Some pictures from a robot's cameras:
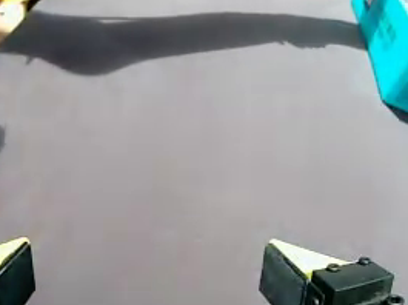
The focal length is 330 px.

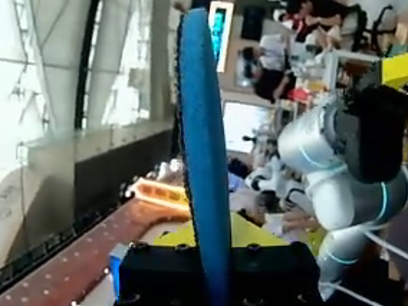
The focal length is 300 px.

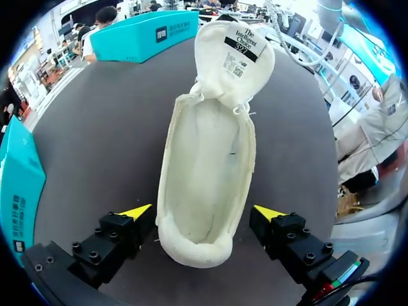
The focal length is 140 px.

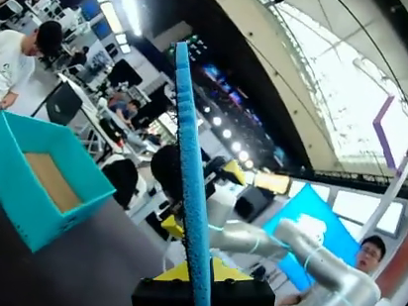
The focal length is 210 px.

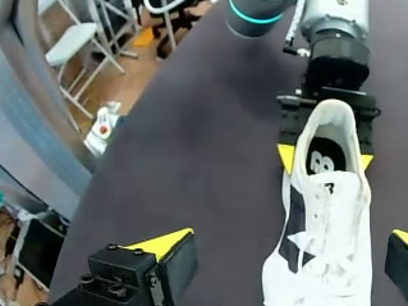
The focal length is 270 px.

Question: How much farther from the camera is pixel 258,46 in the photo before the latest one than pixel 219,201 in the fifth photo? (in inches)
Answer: 171.5 inches

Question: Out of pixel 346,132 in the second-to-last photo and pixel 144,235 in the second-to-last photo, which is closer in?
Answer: pixel 144,235 in the second-to-last photo

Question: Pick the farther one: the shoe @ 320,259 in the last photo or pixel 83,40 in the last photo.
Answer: pixel 83,40 in the last photo

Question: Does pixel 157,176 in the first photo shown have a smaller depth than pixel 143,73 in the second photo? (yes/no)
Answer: yes

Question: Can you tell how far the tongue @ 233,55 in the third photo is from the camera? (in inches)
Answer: about 4.0 inches

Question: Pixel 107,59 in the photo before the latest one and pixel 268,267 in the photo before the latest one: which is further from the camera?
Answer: pixel 107,59 in the photo before the latest one

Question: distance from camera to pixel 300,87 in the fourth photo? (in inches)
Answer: about 197.8 inches

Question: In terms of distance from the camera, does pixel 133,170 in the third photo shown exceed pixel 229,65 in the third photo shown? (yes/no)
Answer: yes

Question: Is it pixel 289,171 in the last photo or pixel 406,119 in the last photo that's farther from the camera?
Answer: pixel 406,119 in the last photo

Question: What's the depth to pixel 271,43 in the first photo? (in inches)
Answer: about 20.8 inches

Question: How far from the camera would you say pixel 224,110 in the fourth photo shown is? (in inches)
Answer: about 241.5 inches

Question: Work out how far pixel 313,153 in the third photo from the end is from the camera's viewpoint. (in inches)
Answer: about 9.6 inches

